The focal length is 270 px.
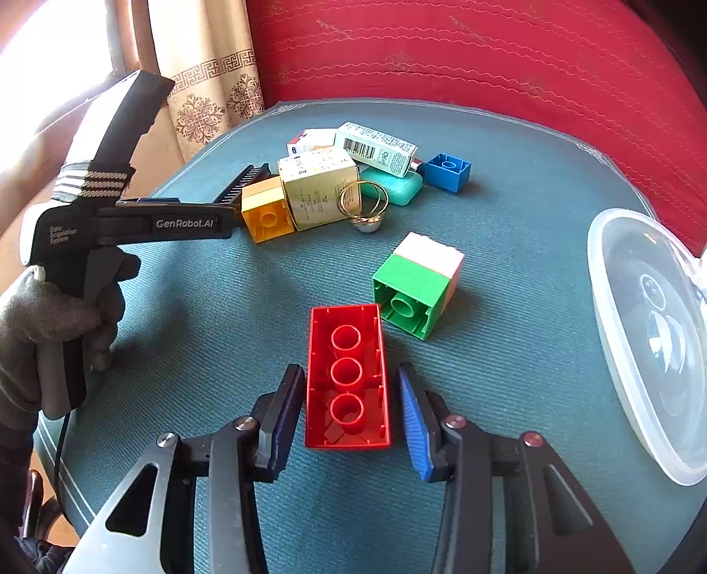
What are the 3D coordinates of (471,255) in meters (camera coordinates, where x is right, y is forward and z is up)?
(0.080, 0.163, 0.031)

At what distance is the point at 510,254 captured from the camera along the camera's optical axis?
0.159 m

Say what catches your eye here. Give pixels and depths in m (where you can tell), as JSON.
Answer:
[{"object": "counter", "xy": [507, 353], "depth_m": 0.121}, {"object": "cream carton", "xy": [321, 190], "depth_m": 0.170}, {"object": "teal case", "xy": [393, 188], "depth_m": 0.193}, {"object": "ring", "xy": [363, 205]}, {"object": "clear plastic container", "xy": [653, 336]}, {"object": "red building brick", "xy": [347, 374], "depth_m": 0.111}]

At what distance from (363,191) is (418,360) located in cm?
14.6

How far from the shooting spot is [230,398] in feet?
0.404

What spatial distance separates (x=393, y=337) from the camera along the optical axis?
13.5cm

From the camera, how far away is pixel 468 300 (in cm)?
14.3

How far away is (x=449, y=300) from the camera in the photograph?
14.3cm

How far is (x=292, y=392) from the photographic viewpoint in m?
0.097

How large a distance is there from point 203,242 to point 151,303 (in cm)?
6.7

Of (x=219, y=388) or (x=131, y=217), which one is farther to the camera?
(x=219, y=388)

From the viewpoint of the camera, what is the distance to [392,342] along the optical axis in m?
0.134

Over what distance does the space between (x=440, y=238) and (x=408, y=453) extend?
0.136 meters

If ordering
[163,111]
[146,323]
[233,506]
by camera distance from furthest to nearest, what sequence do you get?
1. [163,111]
2. [146,323]
3. [233,506]

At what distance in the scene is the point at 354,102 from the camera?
0.441 metres

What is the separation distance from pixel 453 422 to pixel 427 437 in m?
0.011

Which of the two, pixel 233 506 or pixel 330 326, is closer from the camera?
pixel 233 506

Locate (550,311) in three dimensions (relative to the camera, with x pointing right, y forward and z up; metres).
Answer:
(0.122, 0.131, -0.005)
